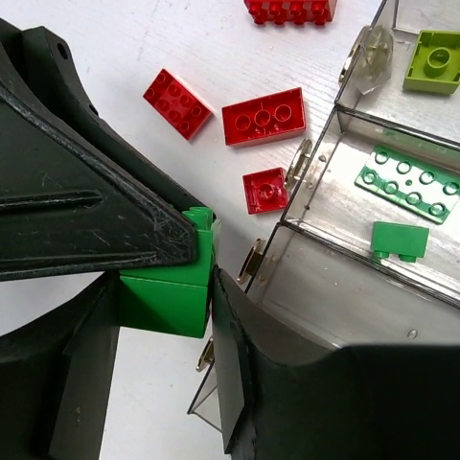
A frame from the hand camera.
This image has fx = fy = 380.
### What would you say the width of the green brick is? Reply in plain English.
The breadth of the green brick is about 0.8 inches.

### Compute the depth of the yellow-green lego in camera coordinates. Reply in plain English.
The depth of the yellow-green lego is 9.6 inches.

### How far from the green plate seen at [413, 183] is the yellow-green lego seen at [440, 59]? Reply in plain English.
In the real scene, the yellow-green lego and the green plate are separated by 3.2 inches, point to point.

